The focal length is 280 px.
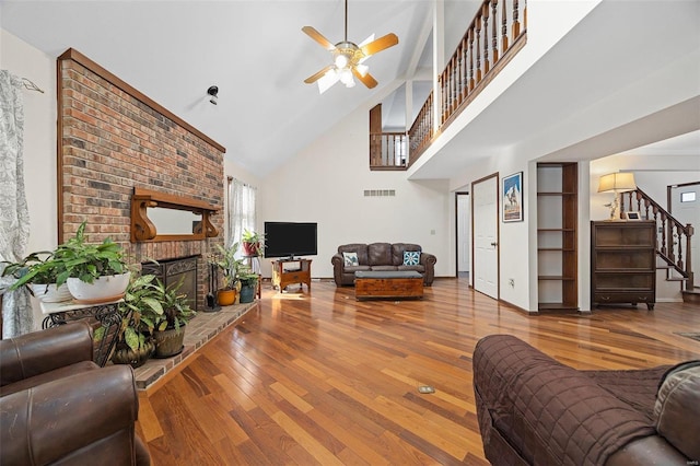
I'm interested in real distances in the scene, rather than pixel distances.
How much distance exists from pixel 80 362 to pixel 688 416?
85.9 inches

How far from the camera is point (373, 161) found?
22.2 ft

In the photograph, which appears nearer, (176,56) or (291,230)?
(176,56)

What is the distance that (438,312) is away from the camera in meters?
3.91

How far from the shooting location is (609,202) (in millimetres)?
4539

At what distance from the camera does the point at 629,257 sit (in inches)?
163

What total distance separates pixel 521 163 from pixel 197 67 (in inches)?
161

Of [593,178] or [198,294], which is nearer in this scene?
[198,294]

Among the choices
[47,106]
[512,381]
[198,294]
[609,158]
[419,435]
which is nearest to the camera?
[512,381]

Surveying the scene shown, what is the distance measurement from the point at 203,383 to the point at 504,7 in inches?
151

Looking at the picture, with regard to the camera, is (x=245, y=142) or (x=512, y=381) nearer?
(x=512, y=381)

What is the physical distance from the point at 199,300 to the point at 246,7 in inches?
134

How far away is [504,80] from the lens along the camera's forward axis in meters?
2.27

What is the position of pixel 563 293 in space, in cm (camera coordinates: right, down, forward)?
(307, 87, 402)

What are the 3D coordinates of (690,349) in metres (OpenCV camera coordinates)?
(3.15, 1.08, 2.59)

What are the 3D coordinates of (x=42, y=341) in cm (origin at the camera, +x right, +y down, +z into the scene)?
(-143, 51, 130)

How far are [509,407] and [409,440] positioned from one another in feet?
2.42

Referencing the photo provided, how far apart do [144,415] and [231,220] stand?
3.45m

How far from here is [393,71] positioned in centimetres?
620

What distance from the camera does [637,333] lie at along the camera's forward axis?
3.04 metres

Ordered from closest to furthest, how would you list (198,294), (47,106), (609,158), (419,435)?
(419,435)
(47,106)
(198,294)
(609,158)

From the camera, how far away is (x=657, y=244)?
4660mm

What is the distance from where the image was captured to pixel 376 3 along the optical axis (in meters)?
3.82
